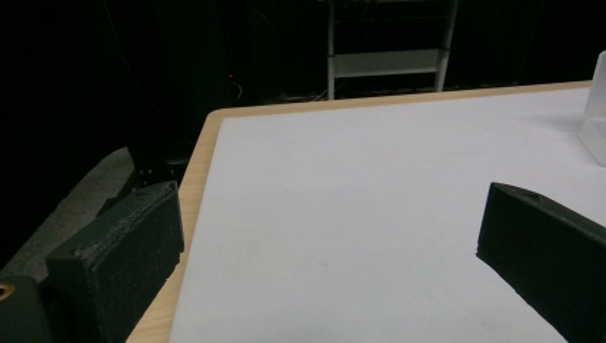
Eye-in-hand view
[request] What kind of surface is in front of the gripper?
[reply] It is a flat white tabletop with a light wood-coloured border.
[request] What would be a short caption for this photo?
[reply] Gripper over a nearly empty white table
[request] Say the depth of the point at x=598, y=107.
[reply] 33.7 cm
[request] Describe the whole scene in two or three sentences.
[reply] A mostly bare table with a white top and a light wood-coloured edge is seen between two dark gripper fingers. A clear or whitish object is partly visible at the right edge of the view. Behind the table, the background is dark, with a pale metal frame that has a shelf or step.
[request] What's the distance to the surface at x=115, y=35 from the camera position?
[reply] 112.5 cm
